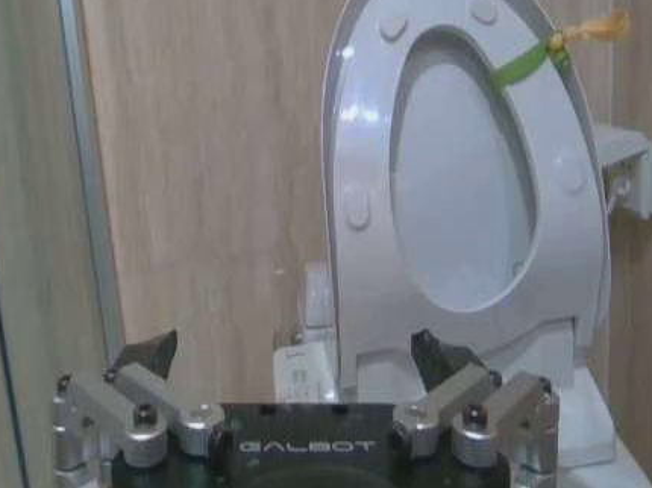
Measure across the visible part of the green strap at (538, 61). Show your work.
Real span ≈ 9.8 cm
Edges: (496, 70), (569, 56)
Span in pixels = √((569 − 496)² + (70 − 56)²) = 74 px
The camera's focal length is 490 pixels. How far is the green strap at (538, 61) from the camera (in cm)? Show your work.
Depth = focal length × real span / span in pixels = 490 × 9.8 / 74 = 64.9 cm
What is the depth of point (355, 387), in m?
0.697
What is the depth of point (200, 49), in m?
0.960
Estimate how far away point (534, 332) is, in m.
0.693
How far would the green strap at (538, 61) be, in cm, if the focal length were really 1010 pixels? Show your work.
Depth = focal length × real span / span in pixels = 1010 × 9.8 / 74 = 133.8 cm
